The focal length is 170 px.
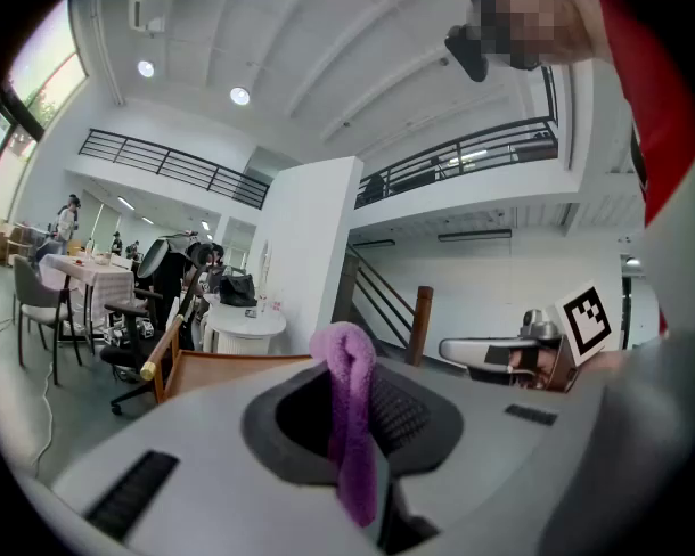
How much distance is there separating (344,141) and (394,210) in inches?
145.03

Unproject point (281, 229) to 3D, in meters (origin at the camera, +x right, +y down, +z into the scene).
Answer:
(-0.781, -0.577, 1.914)

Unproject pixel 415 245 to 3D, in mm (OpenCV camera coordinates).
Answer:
(1322, -631, 3165)

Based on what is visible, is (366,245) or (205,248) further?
(366,245)

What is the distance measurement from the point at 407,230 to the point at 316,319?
2717 millimetres

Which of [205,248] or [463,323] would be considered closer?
[205,248]

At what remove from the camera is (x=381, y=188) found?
2.909 metres

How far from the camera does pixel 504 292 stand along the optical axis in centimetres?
191.3

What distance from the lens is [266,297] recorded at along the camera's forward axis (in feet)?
3.676

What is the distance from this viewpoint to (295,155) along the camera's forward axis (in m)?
4.067

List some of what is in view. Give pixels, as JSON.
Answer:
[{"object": "cloth", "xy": [342, 366]}]

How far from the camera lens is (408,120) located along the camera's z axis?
125.08 inches

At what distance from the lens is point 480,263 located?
2241mm

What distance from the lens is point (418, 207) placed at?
2.053m

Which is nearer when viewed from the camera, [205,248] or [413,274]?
[205,248]

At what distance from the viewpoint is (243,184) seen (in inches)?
136.20

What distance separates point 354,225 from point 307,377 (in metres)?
3.112

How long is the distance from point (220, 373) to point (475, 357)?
67.1 cm
